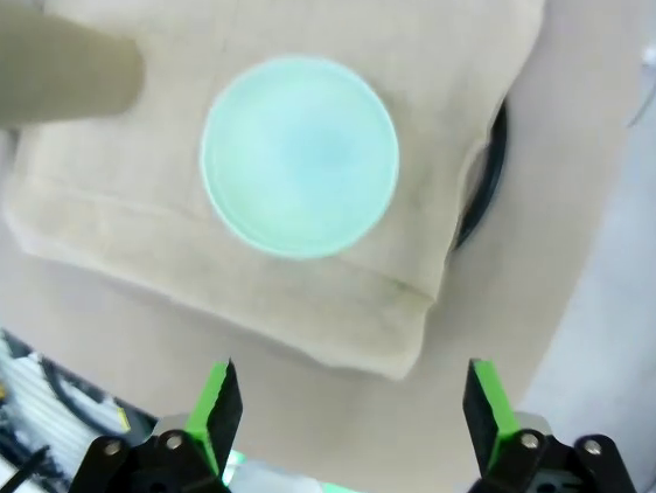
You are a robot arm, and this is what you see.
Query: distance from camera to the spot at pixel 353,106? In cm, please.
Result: 21.9 cm.
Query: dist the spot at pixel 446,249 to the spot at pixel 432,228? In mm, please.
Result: 17 mm.
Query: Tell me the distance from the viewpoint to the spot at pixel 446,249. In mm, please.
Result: 258 mm.
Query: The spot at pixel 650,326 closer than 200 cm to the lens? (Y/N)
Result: Y.
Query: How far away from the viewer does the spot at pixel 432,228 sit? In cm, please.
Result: 26.7 cm.
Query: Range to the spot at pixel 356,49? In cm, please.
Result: 25.5 cm.
